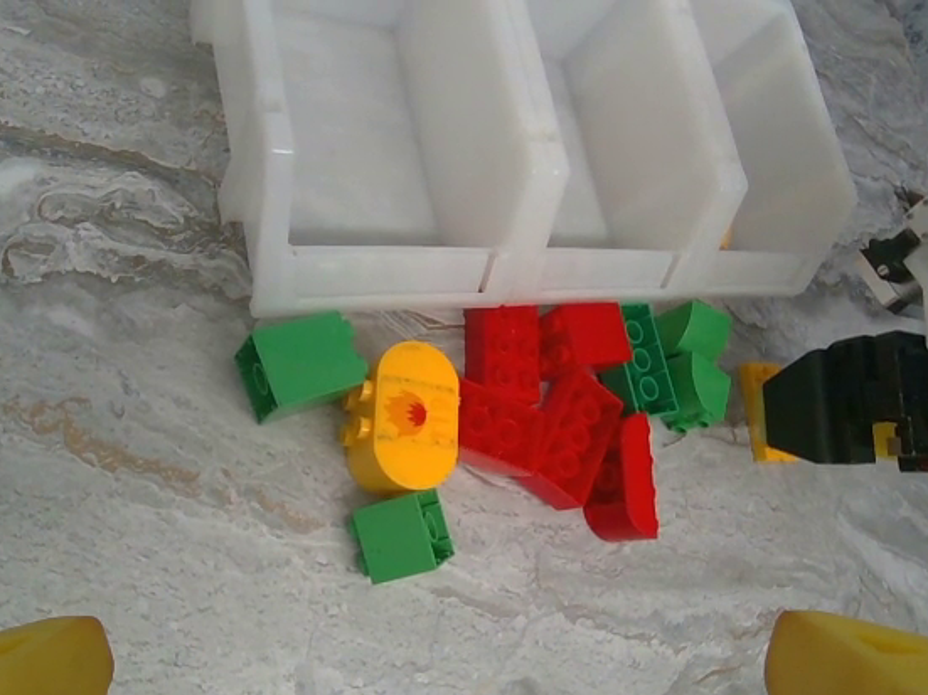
Query: Horizontal direction for moving the loose legos at pixel (544, 429) to the green brick at pixel (298, 362)? (left/right)
Result: Left
Query: Quick one: left or right to back the gripper off from the small green cube at pixel (401, 537)?
Result: Right
Query: Assuming the loose legos at pixel (544, 429) stays put, should the small green cube at pixel (401, 537) be carried down or up in the picture to reach it?
Result: Up
Query: The small green cube at pixel (401, 537) doesn't move. Which direction in the frame, up or down, does the green brick at pixel (298, 362) have to travel to reach it?
Result: Down
